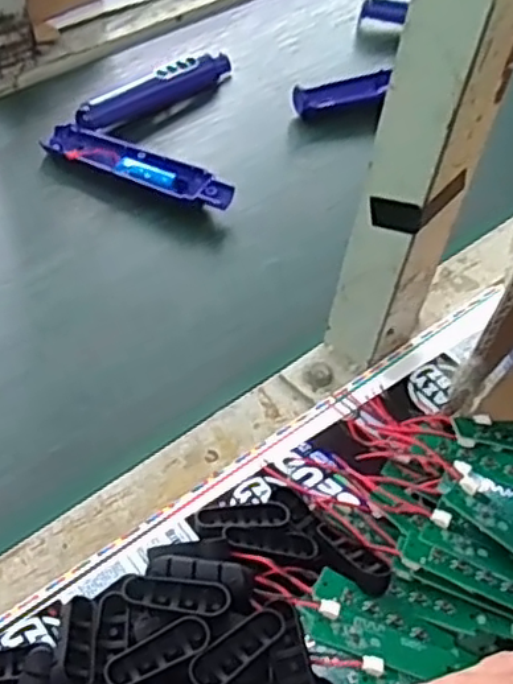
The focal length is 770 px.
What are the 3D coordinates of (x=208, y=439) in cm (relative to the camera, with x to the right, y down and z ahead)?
(-3.0, 6.0, 47.0)

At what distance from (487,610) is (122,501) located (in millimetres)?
201

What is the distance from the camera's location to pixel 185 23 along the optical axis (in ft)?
2.773

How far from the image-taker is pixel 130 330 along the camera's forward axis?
52.9 cm

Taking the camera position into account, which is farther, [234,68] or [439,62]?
[234,68]

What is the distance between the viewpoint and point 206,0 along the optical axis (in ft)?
2.879

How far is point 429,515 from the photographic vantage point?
0.402 m

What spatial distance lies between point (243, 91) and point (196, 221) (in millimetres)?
191

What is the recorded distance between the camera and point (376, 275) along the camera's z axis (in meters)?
0.462

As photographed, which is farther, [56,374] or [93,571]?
[56,374]

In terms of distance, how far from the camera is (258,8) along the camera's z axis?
869 millimetres

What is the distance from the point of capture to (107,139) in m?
0.658

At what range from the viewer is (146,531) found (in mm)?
409

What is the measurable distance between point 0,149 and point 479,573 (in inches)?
20.39

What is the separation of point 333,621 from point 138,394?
0.661 ft

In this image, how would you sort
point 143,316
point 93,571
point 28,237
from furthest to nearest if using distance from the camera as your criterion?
point 28,237 → point 143,316 → point 93,571

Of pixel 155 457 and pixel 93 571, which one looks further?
pixel 155 457

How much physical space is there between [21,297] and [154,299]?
9.4cm

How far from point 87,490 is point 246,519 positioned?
0.100 meters

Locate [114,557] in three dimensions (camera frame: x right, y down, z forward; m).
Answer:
(-0.075, 0.115, 0.396)

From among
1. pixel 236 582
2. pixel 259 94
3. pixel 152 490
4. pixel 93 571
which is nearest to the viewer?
pixel 236 582

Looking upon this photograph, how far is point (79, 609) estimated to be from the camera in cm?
34.6

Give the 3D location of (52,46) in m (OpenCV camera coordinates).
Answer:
(-0.202, -0.288, 0.776)
